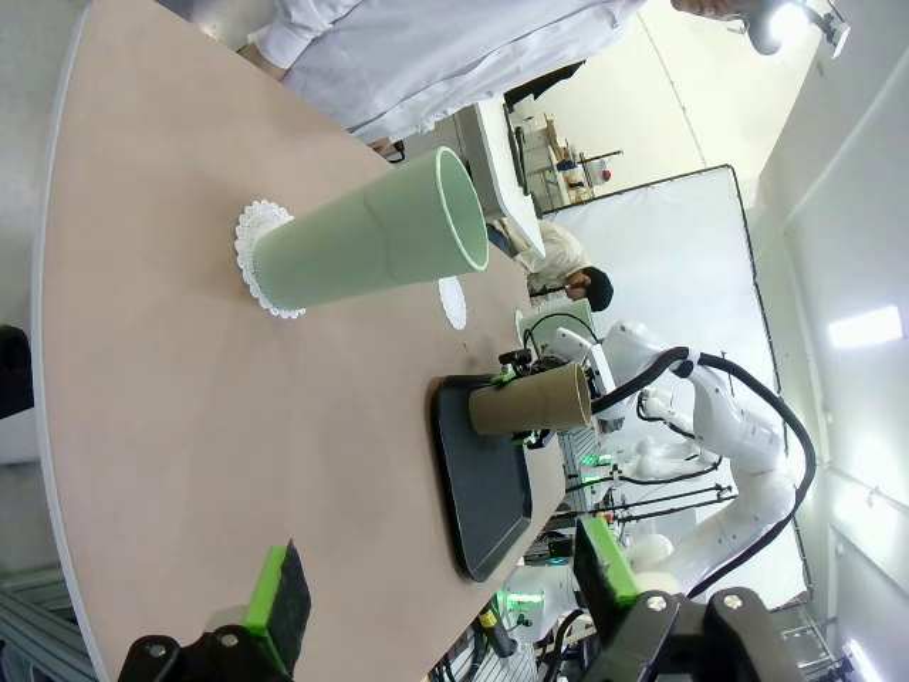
> Would the mint cup go between two walls 10 centimetres apart? True or false?
true
> Need to know how long the mint cup is before moving on. [cm] Just the number.
17
> I need to know which is nearer the camera, the tray or the mint cup.
mint cup
> dist the mint cup located at (374, 239) to the tray located at (477, 490), in cm? Just the number.
45
